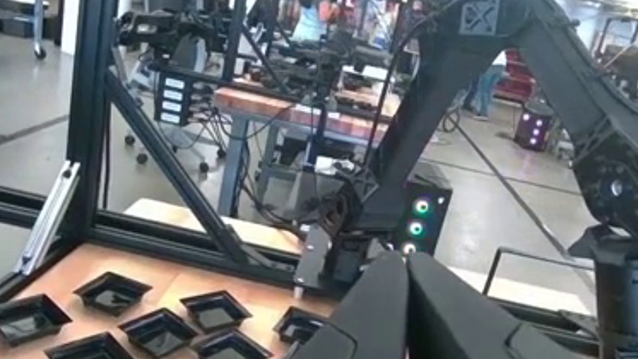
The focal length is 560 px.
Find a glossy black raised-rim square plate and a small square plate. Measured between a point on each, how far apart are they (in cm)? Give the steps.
Glossy black raised-rim square plate: at (159, 332), depth ≈ 56.9 cm
Small square plate: at (216, 311), depth ≈ 62.9 cm
Offset across the image ≈ 4.5 cm
Depth offset = 62.9 − 56.9 = 6.0 cm
Straight-line distance = √(offset across the image² + depth offset²) = √(4.5² + 6.0²) = 7.5 cm
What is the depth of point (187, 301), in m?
0.625
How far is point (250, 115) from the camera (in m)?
1.856
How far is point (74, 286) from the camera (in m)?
0.617
